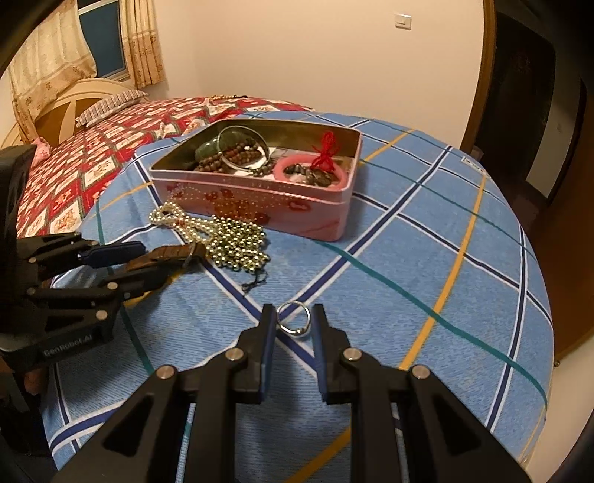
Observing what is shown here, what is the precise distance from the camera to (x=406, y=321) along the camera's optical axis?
5.04 inches

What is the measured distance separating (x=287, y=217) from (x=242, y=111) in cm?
43.2

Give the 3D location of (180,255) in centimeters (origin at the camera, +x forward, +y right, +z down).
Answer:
(14.9, -7.8, 0.1)

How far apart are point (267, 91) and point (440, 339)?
1.856m

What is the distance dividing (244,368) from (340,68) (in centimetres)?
150.7

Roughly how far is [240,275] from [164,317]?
0.203 feet

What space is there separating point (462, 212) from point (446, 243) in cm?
6.7

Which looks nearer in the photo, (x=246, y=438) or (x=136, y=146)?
(x=246, y=438)

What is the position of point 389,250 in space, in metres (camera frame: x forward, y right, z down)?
(0.167, 0.078, -0.002)

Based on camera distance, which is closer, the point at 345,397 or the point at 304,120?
the point at 345,397

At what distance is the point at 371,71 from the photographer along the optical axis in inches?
35.81

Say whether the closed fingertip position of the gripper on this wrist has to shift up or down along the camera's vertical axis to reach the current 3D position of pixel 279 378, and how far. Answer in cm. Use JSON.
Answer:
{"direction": "down", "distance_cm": 3.1}

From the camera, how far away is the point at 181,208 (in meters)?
0.197

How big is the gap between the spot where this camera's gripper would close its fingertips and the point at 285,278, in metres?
0.032

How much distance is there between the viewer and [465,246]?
0.545 feet

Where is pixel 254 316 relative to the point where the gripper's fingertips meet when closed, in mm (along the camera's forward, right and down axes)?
(7, -24, 3)

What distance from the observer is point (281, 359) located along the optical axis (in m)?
0.117

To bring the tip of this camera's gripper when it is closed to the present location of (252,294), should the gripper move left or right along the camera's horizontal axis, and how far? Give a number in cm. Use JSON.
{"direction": "left", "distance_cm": 2.6}

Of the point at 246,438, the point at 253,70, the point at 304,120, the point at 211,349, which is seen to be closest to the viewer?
the point at 246,438

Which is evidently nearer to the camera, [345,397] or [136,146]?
[345,397]

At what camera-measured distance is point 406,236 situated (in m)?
0.177

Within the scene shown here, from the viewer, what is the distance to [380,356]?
115mm

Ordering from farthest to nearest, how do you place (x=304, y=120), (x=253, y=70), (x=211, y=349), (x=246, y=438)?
(x=253, y=70) > (x=304, y=120) > (x=211, y=349) > (x=246, y=438)

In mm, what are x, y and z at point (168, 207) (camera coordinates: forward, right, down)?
(202, -123, -46)

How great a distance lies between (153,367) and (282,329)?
3.30 inches

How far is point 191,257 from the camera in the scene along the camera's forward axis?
5.99 inches

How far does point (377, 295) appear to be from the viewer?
0.142 meters
